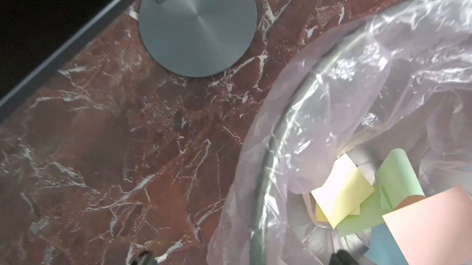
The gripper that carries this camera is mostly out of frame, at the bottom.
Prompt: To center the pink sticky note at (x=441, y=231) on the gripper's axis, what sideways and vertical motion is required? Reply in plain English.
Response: In the end effector's frame, pointing the fingers straight at the pink sticky note at (x=441, y=231) calls for a shift of 175 mm right and 83 mm down.

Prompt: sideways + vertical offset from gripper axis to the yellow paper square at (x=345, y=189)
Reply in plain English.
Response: To line the gripper up with the yellow paper square at (x=345, y=189) in its own frame, it should move 123 mm right and 102 mm down.

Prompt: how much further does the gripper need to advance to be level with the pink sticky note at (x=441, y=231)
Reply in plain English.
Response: The along-axis distance from the fingertips to the pink sticky note at (x=441, y=231) works out to 83 mm.

